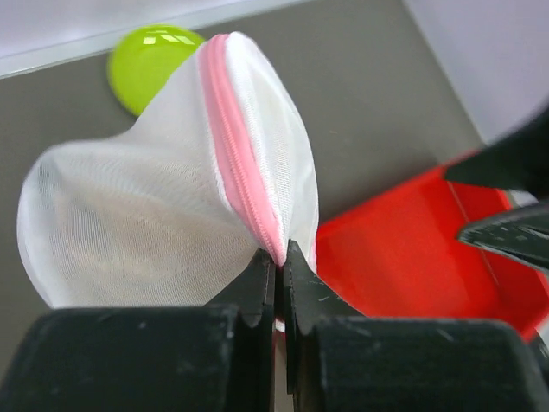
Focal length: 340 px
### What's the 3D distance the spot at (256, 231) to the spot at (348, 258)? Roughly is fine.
around 41 centimeters

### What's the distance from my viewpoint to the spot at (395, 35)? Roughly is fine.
around 65 centimeters

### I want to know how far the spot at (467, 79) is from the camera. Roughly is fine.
around 69 centimeters

